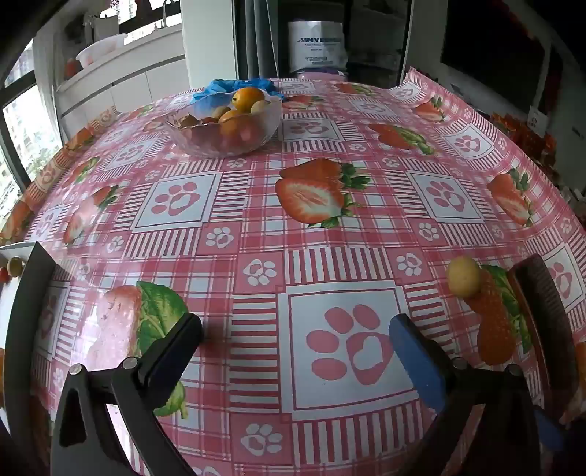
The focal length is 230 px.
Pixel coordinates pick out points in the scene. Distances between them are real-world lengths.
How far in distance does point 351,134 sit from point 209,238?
207mm

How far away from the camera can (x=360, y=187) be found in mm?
179

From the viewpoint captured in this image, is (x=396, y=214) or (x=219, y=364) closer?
(x=219, y=364)

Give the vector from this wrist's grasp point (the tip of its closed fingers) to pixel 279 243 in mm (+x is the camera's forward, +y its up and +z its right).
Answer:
(13, 39, -10)

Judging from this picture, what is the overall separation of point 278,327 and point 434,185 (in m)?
0.198

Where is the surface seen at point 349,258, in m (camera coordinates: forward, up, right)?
(0.136, -0.005, 0.033)

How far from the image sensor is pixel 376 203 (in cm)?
16.9

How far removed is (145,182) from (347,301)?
22.0cm

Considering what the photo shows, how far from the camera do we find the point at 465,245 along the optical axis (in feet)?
0.476

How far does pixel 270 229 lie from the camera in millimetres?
150

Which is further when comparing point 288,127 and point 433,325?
point 288,127

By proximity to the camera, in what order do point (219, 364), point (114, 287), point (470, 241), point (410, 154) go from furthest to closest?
point (410, 154) → point (470, 241) → point (114, 287) → point (219, 364)

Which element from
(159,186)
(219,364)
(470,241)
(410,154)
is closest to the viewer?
(219,364)

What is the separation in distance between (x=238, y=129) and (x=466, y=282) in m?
0.207

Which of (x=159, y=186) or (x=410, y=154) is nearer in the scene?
(x=159, y=186)

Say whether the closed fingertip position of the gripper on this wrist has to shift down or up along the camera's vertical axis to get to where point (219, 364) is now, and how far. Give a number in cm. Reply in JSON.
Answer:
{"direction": "down", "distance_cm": 2.2}

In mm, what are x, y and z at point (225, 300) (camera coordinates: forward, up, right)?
(120, -28, -39)

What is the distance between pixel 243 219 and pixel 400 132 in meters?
0.253

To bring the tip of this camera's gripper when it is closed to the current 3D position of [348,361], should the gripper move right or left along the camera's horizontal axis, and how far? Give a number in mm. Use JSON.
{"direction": "right", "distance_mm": 26}

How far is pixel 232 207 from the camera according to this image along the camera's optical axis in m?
0.163

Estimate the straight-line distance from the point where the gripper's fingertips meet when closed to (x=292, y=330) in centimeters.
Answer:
2.1

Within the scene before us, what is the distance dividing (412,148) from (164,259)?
0.286m

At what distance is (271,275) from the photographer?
12.9cm

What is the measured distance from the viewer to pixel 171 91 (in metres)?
0.913

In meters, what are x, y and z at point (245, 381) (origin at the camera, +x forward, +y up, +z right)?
(0.094, -0.063, -0.024)

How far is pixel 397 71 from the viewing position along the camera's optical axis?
1125 mm

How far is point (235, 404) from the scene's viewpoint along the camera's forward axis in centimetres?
8.7
